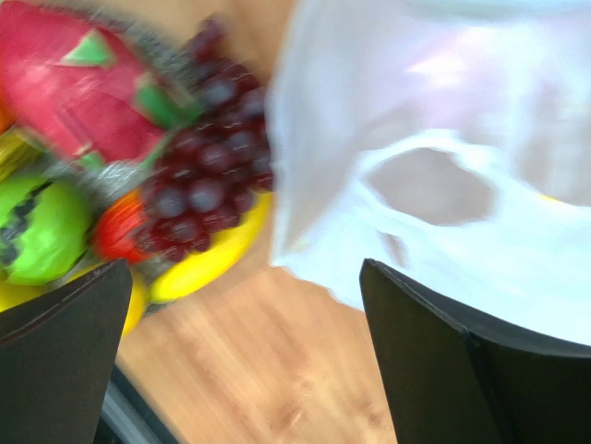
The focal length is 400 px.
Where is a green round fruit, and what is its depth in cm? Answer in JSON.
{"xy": [34, 219], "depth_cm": 27.3}
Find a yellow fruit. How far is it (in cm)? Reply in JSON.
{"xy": [204, 266], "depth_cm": 32.0}
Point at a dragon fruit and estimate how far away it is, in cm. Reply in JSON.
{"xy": [86, 97], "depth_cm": 24.2}
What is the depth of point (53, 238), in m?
0.28
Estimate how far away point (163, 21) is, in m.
0.32
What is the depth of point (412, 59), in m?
0.33
